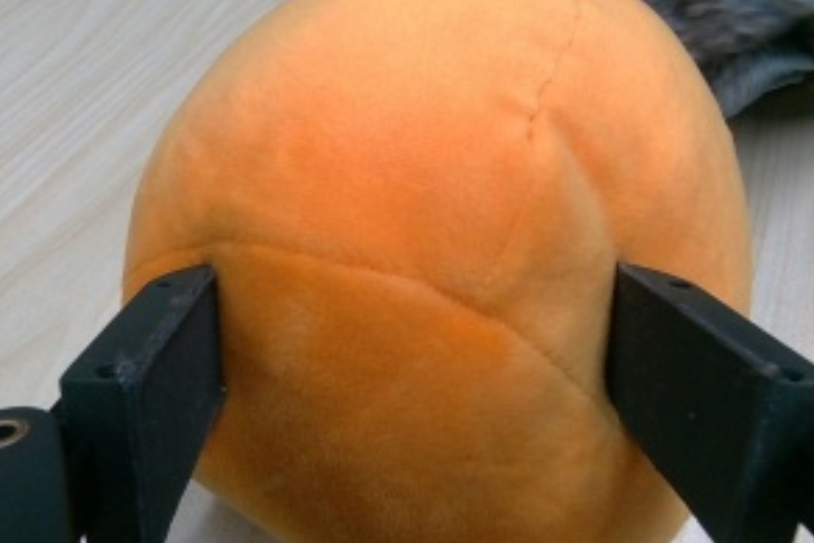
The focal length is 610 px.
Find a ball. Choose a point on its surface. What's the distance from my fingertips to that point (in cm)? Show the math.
Where the fingertips would meet: at (411, 305), depth ≈ 11.4 cm
Ball: at (439, 252), depth ≈ 8.1 cm
Ahead = object depth − fingertip depth = 8.1 − 11.4 = -3.3 cm
Right of the fingertips ≈ 0.1 cm
Down from the fingertips ≈ -0.9 cm
Total distance = √(ahead² + right² + down²) = √((-3.3)² + 0.1² + (-0.9)²) = 3.4 cm
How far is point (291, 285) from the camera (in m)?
0.09
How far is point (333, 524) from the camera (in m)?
0.09
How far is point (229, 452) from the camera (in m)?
0.10
